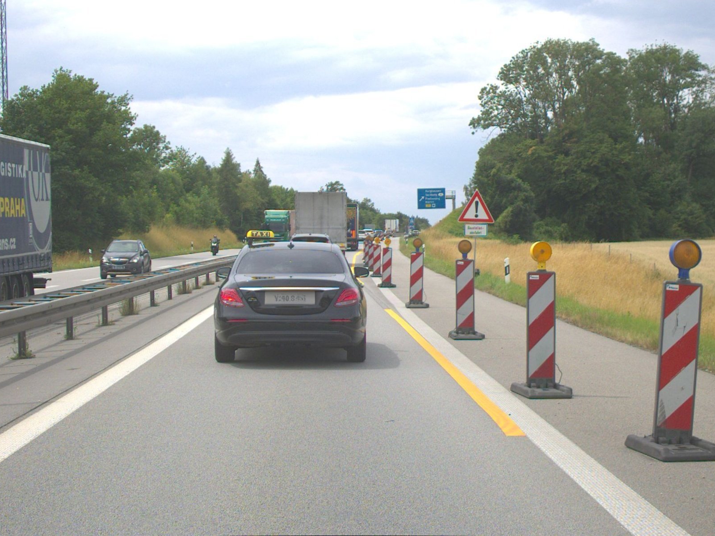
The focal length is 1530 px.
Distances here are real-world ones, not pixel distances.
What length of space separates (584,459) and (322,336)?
21.7 feet

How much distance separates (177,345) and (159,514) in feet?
43.1

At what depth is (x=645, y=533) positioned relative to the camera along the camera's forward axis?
26.1 ft

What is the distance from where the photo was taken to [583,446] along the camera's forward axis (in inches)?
443

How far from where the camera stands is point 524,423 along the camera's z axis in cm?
1258

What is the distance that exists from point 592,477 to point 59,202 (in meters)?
30.6

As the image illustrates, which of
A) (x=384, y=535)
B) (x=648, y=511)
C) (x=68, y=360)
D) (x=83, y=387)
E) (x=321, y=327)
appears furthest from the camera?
(x=68, y=360)

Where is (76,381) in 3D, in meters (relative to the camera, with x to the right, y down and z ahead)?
(-3.02, 1.21, 16.40)

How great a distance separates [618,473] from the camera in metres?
10.1

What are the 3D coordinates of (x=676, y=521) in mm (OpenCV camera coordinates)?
(1725, 1362, 8319)

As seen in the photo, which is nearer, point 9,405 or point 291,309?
point 9,405

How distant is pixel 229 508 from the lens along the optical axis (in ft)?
28.0

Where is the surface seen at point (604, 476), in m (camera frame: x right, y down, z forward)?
(1.58, 1.33, 9.84)

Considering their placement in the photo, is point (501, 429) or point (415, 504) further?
point (501, 429)

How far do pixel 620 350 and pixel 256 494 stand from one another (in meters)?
12.4

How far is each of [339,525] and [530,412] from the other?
5.55 meters

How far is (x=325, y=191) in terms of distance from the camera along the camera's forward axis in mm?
74908

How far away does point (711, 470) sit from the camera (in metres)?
10.4

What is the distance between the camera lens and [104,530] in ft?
26.1

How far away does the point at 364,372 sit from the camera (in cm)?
1727

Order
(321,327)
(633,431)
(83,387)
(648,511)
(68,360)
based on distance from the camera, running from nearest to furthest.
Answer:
(648,511), (633,431), (83,387), (321,327), (68,360)

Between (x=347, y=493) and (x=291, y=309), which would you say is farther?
(x=291, y=309)

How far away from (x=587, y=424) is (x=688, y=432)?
1946mm
